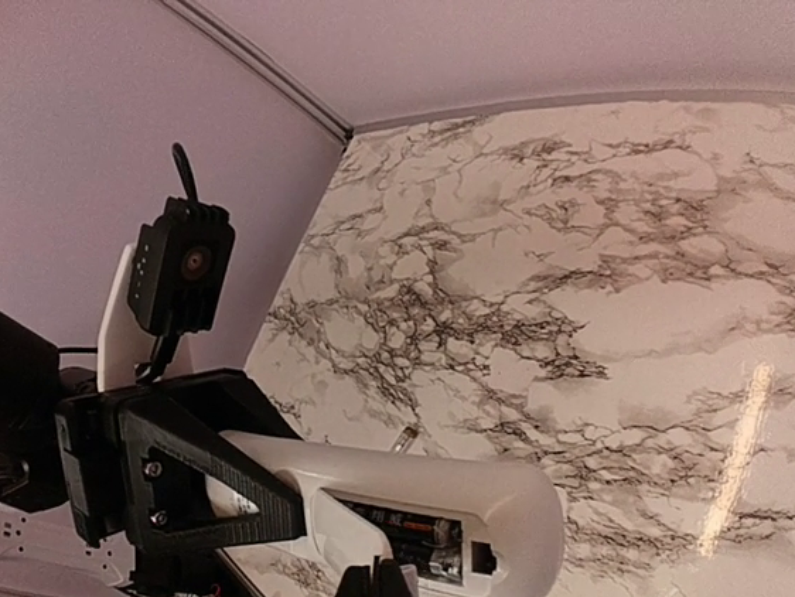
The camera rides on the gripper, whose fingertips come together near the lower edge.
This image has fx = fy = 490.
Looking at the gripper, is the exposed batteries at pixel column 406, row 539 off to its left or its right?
right
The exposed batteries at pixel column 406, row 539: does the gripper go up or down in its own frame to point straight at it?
down
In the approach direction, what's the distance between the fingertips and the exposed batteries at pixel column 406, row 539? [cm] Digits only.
2.9
